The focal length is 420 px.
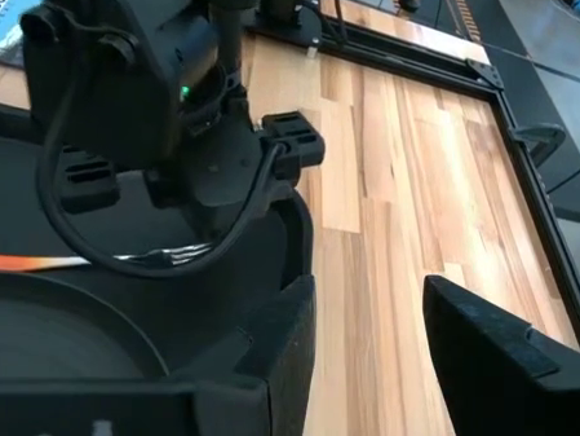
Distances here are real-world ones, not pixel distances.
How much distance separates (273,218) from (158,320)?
14.7 cm

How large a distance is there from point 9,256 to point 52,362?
93 millimetres

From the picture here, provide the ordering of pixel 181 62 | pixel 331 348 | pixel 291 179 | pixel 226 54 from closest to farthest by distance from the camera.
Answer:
pixel 181 62 < pixel 226 54 < pixel 291 179 < pixel 331 348

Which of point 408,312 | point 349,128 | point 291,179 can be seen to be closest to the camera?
point 291,179

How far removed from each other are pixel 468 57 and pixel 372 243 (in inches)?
18.82

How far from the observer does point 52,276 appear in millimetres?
341

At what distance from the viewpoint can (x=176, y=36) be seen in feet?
0.611

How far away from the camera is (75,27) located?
16.5cm

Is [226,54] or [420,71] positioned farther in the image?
[420,71]

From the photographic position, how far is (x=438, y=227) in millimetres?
483

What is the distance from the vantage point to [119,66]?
173mm

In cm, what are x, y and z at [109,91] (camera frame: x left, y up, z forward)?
(7.3, 5.2, 18.0)

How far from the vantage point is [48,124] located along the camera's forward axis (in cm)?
19.3

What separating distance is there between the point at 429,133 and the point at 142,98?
1.598 feet

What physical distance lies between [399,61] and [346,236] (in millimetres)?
355

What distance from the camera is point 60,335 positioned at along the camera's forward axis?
1.035 feet

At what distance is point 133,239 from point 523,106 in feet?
9.237

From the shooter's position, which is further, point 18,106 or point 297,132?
point 18,106

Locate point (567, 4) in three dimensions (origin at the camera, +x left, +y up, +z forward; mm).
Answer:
(-2949, 2270, 4143)

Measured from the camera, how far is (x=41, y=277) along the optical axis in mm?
324

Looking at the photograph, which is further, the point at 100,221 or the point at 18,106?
the point at 18,106

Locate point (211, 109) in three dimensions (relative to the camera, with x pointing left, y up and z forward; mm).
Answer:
(46, 65, 260)

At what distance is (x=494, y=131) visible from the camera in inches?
25.16
